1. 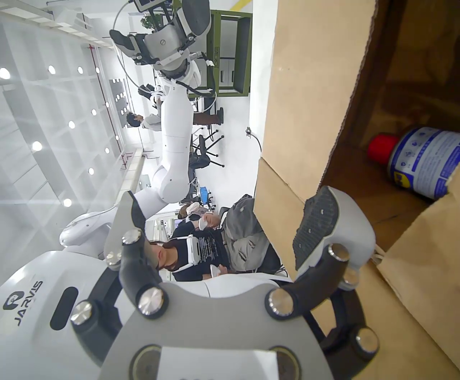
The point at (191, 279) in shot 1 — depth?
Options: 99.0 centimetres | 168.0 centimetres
99.0 centimetres
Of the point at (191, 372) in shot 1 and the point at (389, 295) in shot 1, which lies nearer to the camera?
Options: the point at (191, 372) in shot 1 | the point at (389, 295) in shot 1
the point at (191, 372) in shot 1
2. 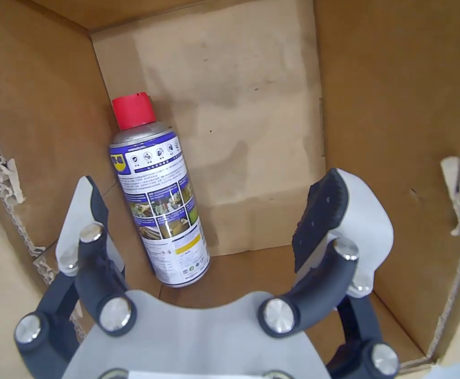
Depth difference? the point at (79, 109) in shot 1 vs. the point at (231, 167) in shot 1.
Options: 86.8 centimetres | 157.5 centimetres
157.5 centimetres
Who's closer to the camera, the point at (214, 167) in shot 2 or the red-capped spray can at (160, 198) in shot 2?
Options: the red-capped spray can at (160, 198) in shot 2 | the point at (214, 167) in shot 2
the red-capped spray can at (160, 198) in shot 2
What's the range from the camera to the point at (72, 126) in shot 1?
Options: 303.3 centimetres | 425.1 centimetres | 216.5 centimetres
425.1 centimetres
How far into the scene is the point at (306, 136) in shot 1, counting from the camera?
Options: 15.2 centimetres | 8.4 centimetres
15.2 centimetres
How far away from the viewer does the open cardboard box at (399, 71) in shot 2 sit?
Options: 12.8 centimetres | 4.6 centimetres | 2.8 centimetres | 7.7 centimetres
12.8 centimetres
